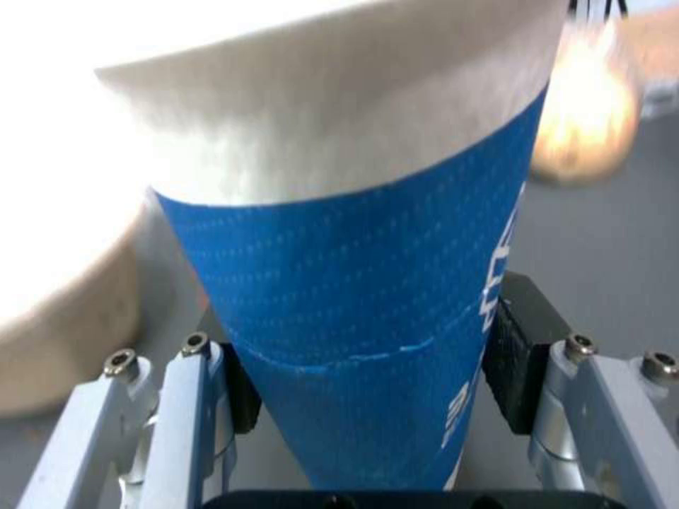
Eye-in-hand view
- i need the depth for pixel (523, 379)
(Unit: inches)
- I'd say 3 in.
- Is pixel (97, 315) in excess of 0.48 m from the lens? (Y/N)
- N
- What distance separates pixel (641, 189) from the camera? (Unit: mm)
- Roughly 208 mm from the viewpoint.
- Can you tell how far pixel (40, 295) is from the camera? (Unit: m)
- It's 0.16 m away.
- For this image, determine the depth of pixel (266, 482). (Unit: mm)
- That's 143 mm.
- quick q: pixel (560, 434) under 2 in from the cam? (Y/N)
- N
